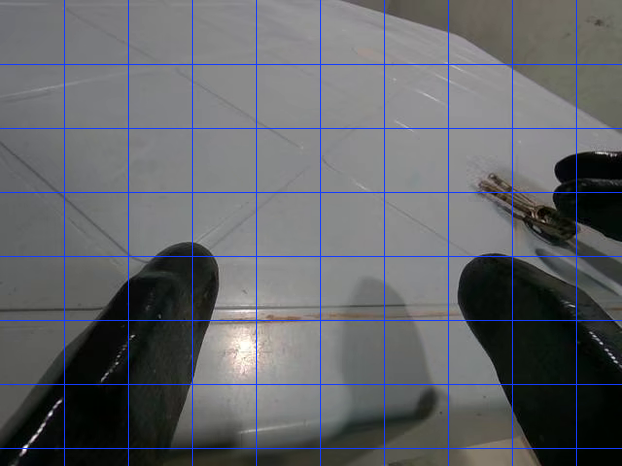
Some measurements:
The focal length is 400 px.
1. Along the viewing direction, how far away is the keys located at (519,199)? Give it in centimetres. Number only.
23.0
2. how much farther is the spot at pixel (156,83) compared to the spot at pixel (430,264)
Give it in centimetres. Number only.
5.3
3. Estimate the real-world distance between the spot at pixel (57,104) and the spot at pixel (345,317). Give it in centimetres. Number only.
15.1
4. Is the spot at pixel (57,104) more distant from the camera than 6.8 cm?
yes
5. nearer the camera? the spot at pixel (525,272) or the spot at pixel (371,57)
spot at pixel (525,272)
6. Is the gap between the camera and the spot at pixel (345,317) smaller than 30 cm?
yes
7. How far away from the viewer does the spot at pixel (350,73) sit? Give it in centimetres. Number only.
34.2
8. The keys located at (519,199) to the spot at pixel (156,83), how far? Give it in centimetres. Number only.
21.5
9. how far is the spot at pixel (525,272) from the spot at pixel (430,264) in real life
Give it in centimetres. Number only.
7.8
